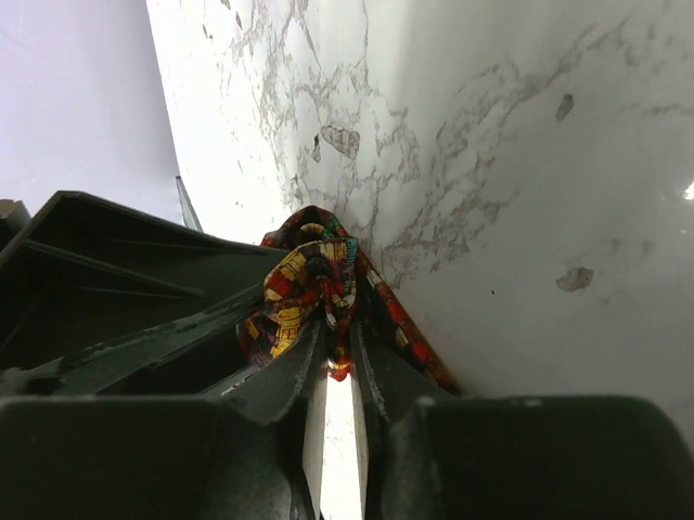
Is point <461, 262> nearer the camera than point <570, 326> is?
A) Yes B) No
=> B
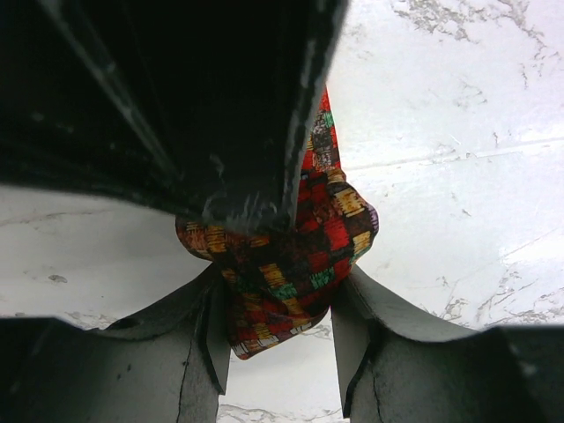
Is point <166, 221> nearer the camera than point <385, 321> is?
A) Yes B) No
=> B
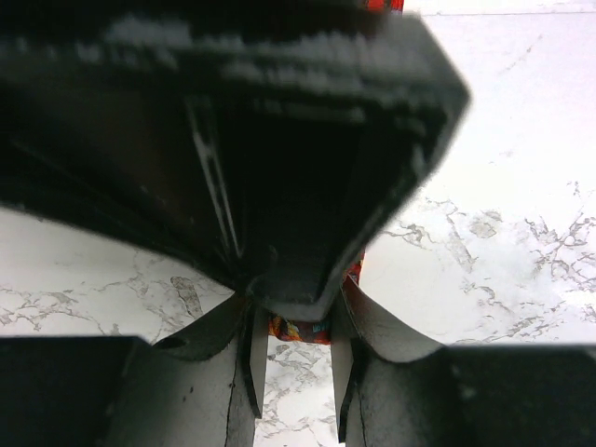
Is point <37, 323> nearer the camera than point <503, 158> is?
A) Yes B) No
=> B
